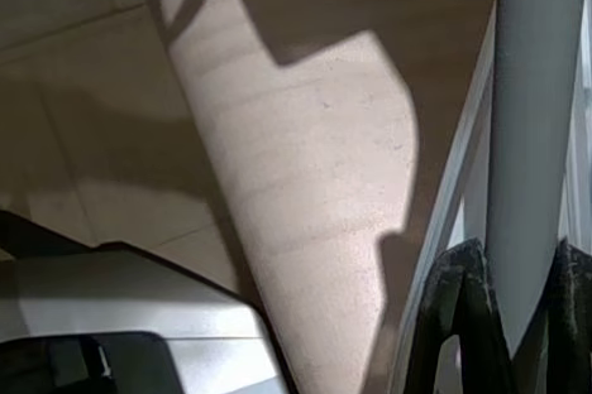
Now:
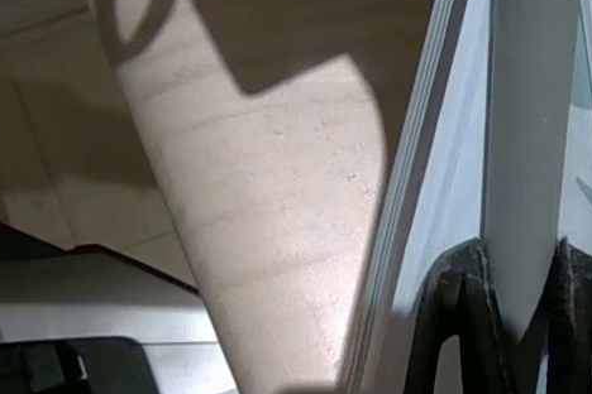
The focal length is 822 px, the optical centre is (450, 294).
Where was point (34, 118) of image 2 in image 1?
[57, 121]
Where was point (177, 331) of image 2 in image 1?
[200, 326]
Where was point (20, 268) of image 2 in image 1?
[46, 264]
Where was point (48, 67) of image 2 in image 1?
[71, 72]
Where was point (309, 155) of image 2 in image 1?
[356, 127]
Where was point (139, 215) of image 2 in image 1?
[158, 216]
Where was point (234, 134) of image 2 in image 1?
[285, 106]
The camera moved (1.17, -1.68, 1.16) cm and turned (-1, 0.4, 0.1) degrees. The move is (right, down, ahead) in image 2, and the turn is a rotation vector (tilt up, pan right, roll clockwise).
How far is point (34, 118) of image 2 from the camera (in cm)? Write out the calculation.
Same point in image 1: (57, 121)
Lens distortion: small
With the camera's turn undone = (57, 121) rotated by (1, -0.4, -0.1) degrees = (48, 106)
Parallax in x = 48 - 34 = 14 px
Pixels from centre = 48 - 450 = -402 px
Depth = (focal length * move right - pixels from centre * move ahead) / parallax = (822 * 1.17 - (-402) * 1.16) / 14 = (961.74 - (-466.32)) / 14 = 1428.06 / 14 = 102.0 cm
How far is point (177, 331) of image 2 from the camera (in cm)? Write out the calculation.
Same point in image 1: (200, 326)
Lens distortion: small
With the camera's turn undone = (200, 326) rotated by (1, -0.4, -0.1) degrees = (194, 312)
Parallax in y = 312 - 331 = -19 px
Pixels from centre = 312 - 294 = 18 px
Depth = (focal length * move down - pixels from centre * move ahead) / parallax = (822 * (-1.68) - 18 * 1.16) / (-19) = (-1380.96 - 20.88) / (-19) = -1401.84 / (-19) = 73.8 cm
